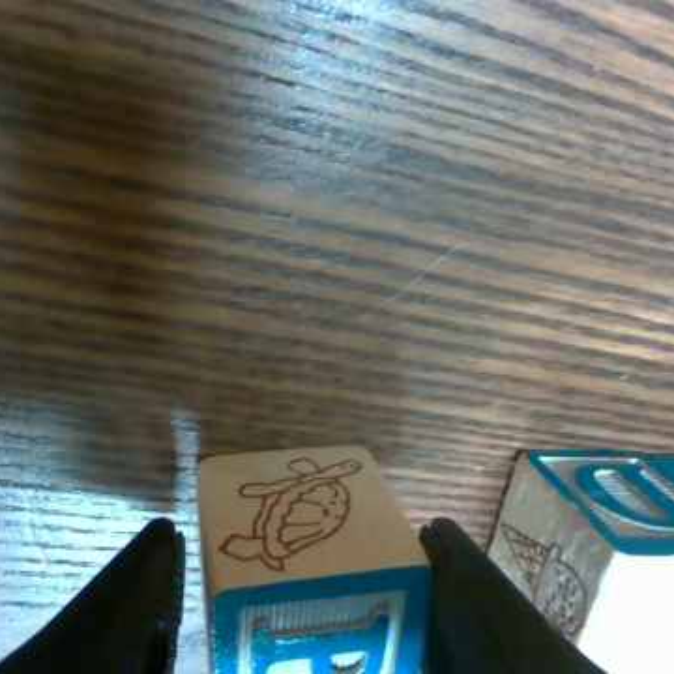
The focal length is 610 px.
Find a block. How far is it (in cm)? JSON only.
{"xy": [317, 571], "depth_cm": 7.7}
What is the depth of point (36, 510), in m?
0.100
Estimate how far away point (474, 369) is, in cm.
10.7
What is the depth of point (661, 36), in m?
0.091
